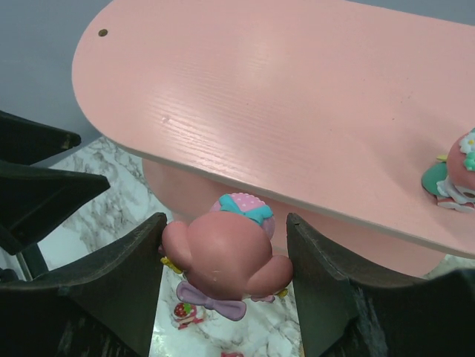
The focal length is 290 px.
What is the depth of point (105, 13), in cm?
25.0
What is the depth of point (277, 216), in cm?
34.7
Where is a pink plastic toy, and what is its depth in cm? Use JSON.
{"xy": [449, 180], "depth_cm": 16.0}
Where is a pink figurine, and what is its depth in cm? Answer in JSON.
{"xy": [221, 252], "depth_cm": 11.7}
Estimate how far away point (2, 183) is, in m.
0.194
